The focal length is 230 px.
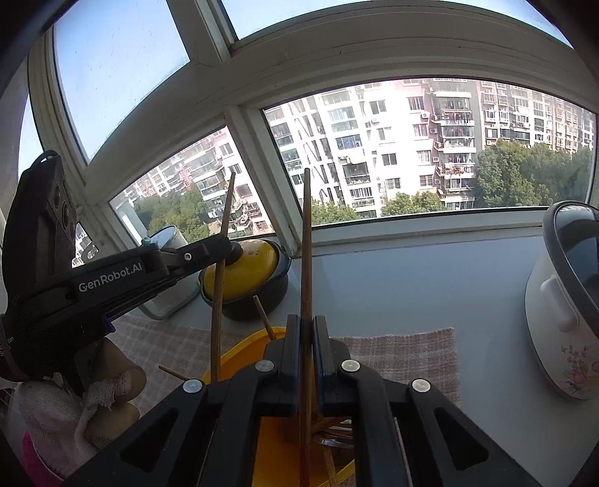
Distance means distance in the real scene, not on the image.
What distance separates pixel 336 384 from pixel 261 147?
0.399 metres

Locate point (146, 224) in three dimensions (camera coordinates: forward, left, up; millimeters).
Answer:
(657, 532, 124)

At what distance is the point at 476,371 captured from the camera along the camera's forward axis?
0.205 m

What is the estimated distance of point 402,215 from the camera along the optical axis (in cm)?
44.7

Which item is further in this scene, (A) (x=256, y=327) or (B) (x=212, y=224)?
(B) (x=212, y=224)

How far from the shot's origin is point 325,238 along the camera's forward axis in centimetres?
49.3

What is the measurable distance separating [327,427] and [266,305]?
259 millimetres

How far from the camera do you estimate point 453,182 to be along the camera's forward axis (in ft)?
1.196

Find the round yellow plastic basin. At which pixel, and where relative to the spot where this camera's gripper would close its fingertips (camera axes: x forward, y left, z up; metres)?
[240, 356], offset (0.065, 0.058, -0.052)

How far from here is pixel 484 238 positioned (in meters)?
0.356

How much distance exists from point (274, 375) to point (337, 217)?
443mm

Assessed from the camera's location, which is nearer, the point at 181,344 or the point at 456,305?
the point at 456,305

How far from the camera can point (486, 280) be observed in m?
0.295

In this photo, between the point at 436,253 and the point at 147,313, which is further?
the point at 147,313

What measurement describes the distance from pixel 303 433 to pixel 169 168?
1.986 feet

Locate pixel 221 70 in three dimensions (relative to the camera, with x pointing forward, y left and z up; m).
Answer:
(0.257, 0.128, 0.302)

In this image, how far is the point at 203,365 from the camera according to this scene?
352 mm

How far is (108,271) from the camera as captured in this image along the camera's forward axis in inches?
2.78
